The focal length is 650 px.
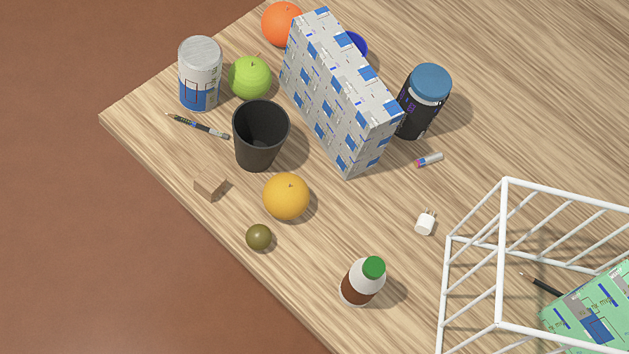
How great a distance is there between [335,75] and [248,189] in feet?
0.739

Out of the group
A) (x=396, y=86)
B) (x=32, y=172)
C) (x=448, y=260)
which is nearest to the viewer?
(x=448, y=260)

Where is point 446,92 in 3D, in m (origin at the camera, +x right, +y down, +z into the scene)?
(0.203, -0.130, 1.002)

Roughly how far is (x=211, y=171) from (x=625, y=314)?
60.2 cm

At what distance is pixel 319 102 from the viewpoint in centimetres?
101.5

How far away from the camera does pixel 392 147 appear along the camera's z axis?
3.610 ft

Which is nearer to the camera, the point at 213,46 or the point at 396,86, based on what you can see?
the point at 213,46

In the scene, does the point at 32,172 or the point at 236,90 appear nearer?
the point at 236,90

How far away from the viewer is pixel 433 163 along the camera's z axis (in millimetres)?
1101

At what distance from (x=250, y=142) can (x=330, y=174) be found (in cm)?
13.8

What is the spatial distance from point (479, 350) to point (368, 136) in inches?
14.09

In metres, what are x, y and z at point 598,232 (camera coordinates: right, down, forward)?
(0.476, 0.094, 1.098)

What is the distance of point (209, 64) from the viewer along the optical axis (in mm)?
961

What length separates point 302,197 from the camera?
96.1 cm

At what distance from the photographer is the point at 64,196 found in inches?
65.52

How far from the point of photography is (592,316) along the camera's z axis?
90.2 centimetres

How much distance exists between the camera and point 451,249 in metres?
1.033

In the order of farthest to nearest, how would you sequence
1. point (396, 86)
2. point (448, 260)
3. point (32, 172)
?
point (32, 172) → point (396, 86) → point (448, 260)

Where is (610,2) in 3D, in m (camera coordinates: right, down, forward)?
(0.615, -0.363, 1.360)

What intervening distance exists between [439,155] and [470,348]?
0.316 meters

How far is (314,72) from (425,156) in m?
0.245

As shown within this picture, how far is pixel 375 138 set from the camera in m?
0.953
